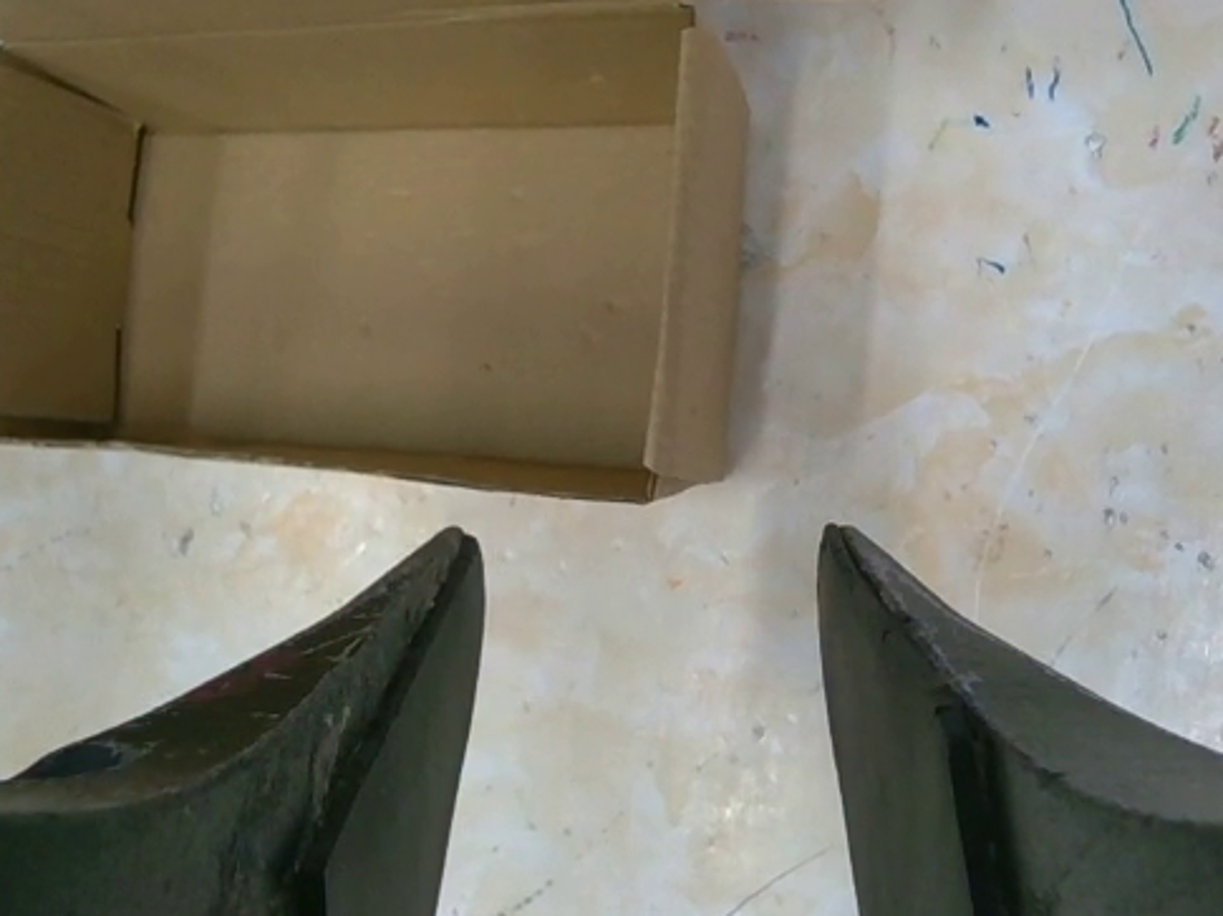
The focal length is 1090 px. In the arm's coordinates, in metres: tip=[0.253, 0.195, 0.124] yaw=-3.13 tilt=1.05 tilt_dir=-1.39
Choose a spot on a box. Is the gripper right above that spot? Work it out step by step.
Box: at (346, 215)
Going straight down, the gripper lands at: (786, 557)
Error right in the picture ≈ -0.117 m
Error up in the picture ≈ 0.090 m
Picture right, in the arm's axes = (cos(yaw), sin(yaw)) = (cos(-3.13), sin(-3.13)) = (-1.000, -0.012)
Picture up, in the arm's axes = (-sin(yaw), cos(yaw)) = (0.012, -1.000)
Move = error right · picture right + error up · picture up = -0.117 · (-1.000, -0.012) + 0.090 · (0.012, -1.000) = (0.118, -0.089) m
Target = tip + move = (0.253, 0.195) + (0.118, -0.089) = (0.371, 0.106) m
Length of the move = √(0.118² + (-0.089)²) = 0.148 m
Lined up (within 0.02 m)? 0.148 ≥ 0.02, so no
